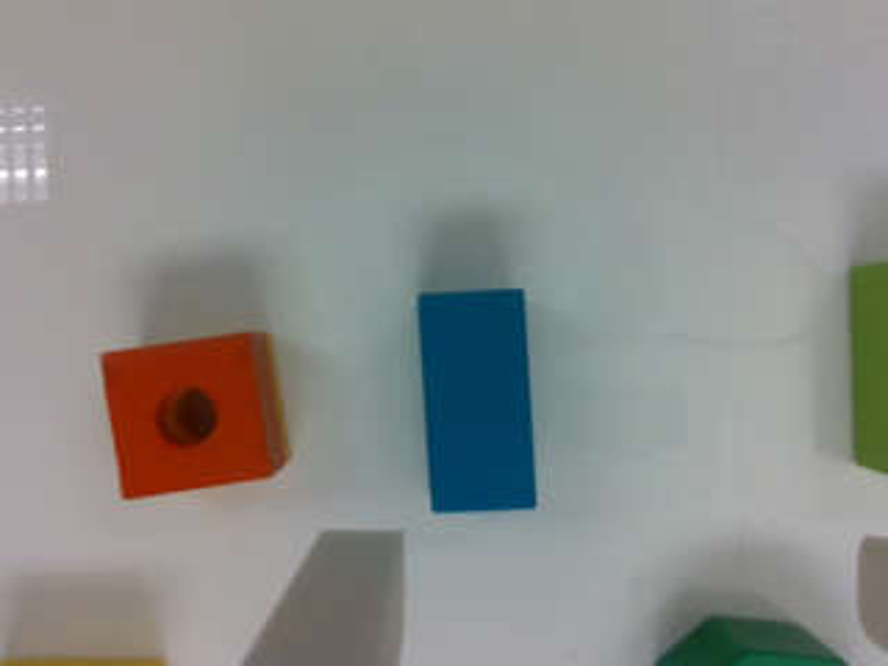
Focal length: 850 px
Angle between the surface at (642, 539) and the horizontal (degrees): 0 deg
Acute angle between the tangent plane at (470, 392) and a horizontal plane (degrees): 0 deg
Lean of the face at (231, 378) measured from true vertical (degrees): 90 deg
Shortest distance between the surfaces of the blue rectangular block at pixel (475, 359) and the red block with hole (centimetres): 4.1 cm
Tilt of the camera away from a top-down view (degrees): 0 deg
